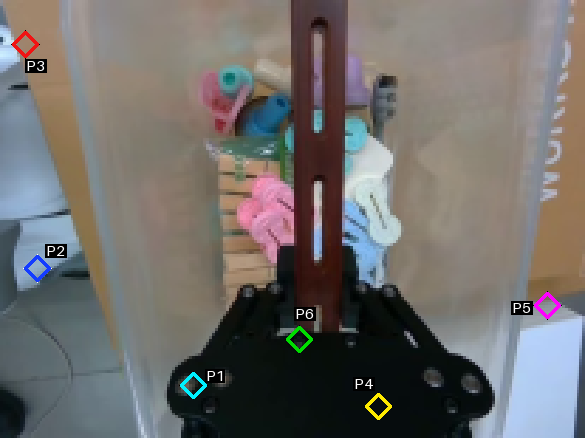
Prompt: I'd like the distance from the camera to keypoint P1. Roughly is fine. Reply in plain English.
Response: It's 108 millimetres away.

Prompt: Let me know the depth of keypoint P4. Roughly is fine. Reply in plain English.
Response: Roughly 100 millimetres.

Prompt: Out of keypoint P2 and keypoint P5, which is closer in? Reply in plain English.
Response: That would be keypoint P5.

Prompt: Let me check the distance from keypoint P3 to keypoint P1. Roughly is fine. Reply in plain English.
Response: Close to 339 millimetres.

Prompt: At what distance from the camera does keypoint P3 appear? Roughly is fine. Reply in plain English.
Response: It's 301 millimetres away.

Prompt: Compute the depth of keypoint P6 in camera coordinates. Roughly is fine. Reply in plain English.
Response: Around 125 millimetres.

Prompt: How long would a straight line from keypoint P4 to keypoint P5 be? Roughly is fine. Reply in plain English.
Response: approx 448 millimetres

